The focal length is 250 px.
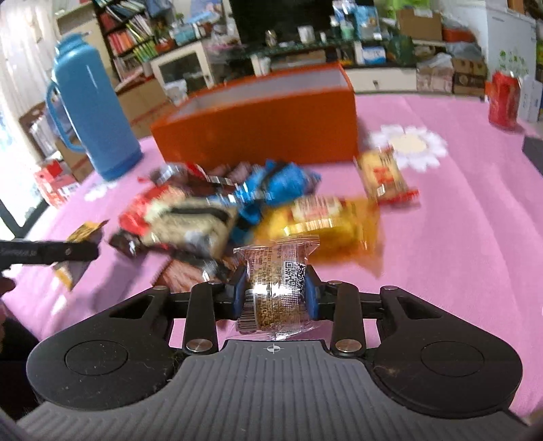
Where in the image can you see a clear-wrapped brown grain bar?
[275,285]

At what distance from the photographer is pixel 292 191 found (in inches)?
10.10

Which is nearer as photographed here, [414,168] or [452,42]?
[414,168]

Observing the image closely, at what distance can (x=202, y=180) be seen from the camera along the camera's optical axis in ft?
0.987

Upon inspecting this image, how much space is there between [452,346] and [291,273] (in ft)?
0.289

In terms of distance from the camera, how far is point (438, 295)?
0.165 m

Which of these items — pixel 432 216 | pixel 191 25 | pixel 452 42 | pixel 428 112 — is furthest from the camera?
pixel 191 25

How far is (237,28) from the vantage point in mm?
1523

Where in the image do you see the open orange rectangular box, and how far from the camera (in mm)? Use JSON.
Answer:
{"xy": [265, 129], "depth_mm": 309}

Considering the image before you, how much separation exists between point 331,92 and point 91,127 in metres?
0.488

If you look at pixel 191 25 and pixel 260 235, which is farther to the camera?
pixel 191 25

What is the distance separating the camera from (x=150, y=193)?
0.294m

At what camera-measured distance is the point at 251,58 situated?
1470mm

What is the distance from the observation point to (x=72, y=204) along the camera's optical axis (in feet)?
1.561

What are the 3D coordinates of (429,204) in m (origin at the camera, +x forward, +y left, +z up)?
(0.240, -0.166, 0.009)

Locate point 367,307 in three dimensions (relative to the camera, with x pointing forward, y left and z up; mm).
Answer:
(83, -33, -35)

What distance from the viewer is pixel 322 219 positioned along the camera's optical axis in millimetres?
203

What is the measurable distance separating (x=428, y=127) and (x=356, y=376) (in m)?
0.445

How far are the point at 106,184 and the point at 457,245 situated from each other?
0.646m
